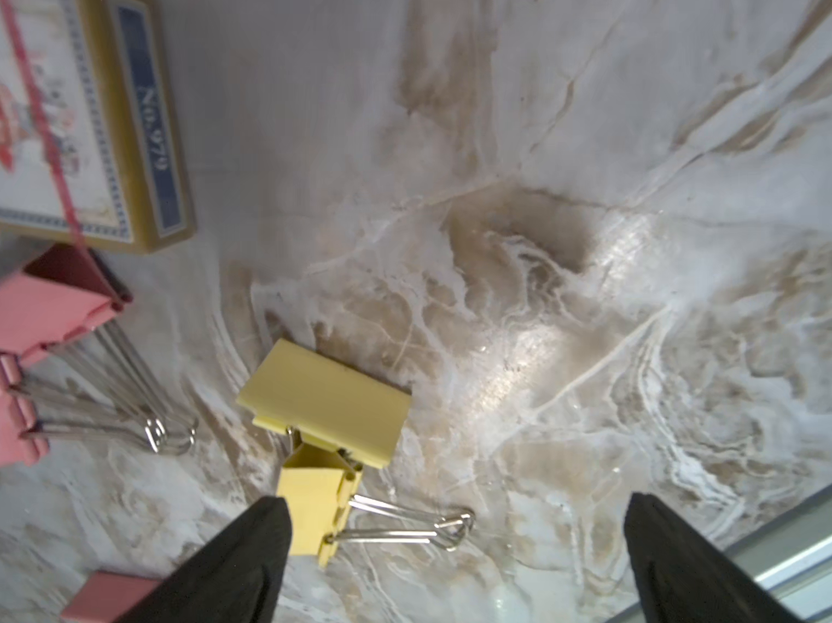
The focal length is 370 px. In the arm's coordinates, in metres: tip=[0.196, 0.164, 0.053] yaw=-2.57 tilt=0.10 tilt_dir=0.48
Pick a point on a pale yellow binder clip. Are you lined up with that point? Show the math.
Pale yellow binder clip: pixel (342, 414)
Spot straight below the gripper: (474, 398)
Gap right in the image ≈ -0.041 m
Gap up in the image ≈ 0.007 m (measured in the arm's xy plane; from this camera angle, the point appears below the landing spot)
Image right, in the arm's axes = (cos(yaw), sin(yaw)) = (cos(-2.57), sin(-2.57)) = (-0.841, -0.541)
Image up, in the arm's axes = (-sin(yaw), cos(yaw)) = (0.541, -0.841)
Move = gap right × image right + gap up × image up = -0.041 × (-0.841, -0.541) + 0.007 × (0.541, -0.841) = (0.038, 0.016) m
Goal = tip + move = (0.196, 0.164) + (0.038, 0.016) = (0.234, 0.180) m
Distance to move = √(0.038² + 0.016²) = 0.041 m
Lined up (within 0.02 m)? 0.041 ≥ 0.02, so no
